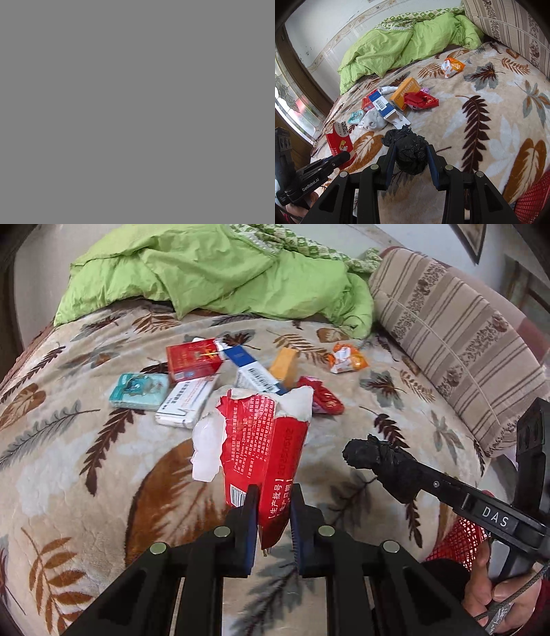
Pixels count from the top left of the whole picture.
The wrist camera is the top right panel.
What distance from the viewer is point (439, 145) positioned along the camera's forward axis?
0.178 metres

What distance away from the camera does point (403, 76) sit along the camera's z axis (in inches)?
17.43

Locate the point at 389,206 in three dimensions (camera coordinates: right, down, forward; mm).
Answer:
(-39, 156, 138)

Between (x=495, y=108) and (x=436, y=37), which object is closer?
(x=495, y=108)

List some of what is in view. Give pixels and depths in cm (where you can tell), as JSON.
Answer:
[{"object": "red wrapper", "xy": [422, 101], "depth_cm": 25.4}, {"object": "orange box", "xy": [404, 91], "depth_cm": 28.6}, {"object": "window", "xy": [290, 96]}, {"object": "leaf-patterned blanket", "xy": [481, 120], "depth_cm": 16.8}, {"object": "orange wrapper", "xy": [452, 66], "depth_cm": 27.5}, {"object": "blue-white box", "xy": [382, 105], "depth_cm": 25.9}]

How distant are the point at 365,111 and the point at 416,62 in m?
0.380

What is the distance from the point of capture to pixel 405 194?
0.472ft

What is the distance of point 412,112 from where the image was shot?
0.898 ft

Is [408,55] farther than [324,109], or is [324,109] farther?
[324,109]

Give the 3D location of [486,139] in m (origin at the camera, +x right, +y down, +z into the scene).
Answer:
(0.127, 0.034, 0.142)

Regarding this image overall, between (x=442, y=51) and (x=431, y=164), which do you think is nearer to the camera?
(x=431, y=164)

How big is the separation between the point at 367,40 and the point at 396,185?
2.393ft

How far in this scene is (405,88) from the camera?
11.42 inches

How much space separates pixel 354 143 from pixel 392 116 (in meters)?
0.157

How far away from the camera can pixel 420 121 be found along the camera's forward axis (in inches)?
9.46

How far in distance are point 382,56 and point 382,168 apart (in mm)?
591

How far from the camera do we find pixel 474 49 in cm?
37.8

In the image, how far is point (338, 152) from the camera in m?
0.144
